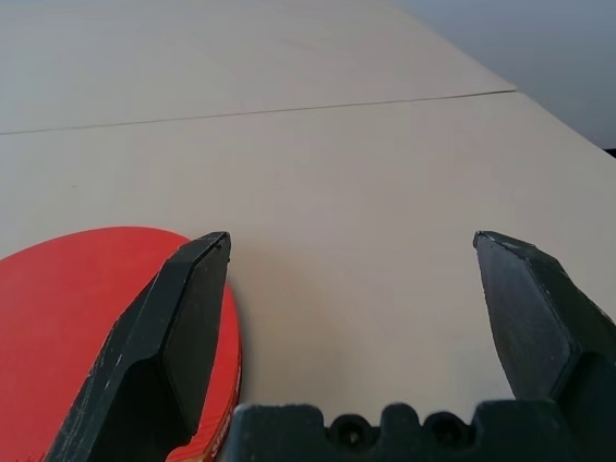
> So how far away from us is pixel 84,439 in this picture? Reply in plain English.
Depth: 0.06 metres.
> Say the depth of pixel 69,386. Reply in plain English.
That's 0.15 metres.
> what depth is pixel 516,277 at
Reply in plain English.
Depth: 0.10 metres.
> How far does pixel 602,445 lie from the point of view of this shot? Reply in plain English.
It's roughly 0.07 metres from the lens.
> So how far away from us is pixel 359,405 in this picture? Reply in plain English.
Estimated at 0.15 metres.
